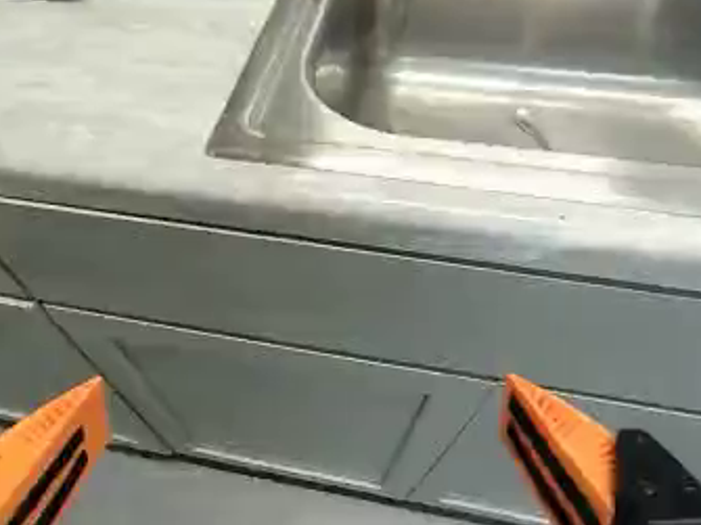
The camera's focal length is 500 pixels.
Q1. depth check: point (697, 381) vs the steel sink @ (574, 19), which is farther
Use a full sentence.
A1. Seen from the camera, of point (697, 381) and the steel sink @ (574, 19) the further one is the steel sink @ (574, 19).

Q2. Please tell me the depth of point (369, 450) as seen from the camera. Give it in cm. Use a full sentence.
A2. The range from the camera to point (369, 450) is 70.2 cm.

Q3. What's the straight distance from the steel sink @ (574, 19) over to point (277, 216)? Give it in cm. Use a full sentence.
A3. A string stretched from the steel sink @ (574, 19) to point (277, 216) would measure 54.3 cm.

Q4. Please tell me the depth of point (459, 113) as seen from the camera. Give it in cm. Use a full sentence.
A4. The depth of point (459, 113) is 68.9 cm.

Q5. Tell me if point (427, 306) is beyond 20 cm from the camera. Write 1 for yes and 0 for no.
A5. 1

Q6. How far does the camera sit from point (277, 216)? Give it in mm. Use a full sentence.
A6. In camera coordinates, point (277, 216) has a depth of 309 mm.

